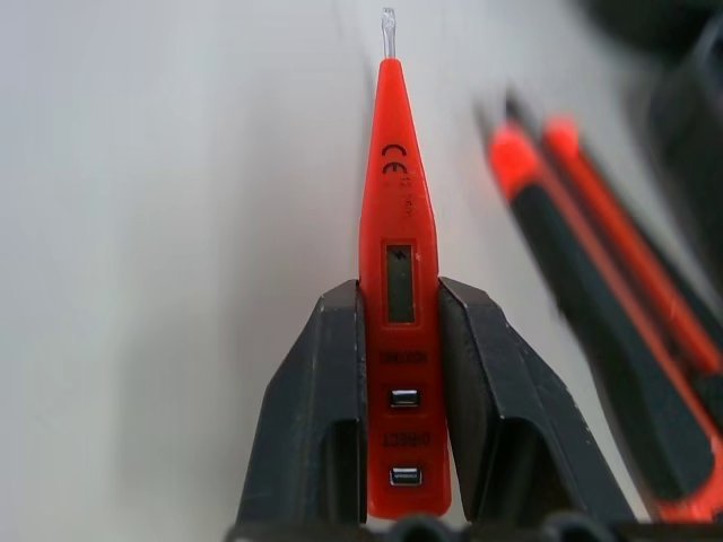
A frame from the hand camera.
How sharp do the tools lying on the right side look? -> Blurry and out of focus.
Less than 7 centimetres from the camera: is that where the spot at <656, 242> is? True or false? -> False
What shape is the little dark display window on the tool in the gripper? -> The display window is a narrow rectangle.
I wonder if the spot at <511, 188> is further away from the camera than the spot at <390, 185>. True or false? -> True
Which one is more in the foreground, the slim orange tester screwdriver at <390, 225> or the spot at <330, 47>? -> The slim orange tester screwdriver at <390, 225>
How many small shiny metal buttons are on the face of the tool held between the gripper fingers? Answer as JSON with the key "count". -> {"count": 2}
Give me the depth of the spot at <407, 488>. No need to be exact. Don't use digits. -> Eight centimetres
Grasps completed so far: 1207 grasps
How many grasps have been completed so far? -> So far, 1207 grasps have been completed.
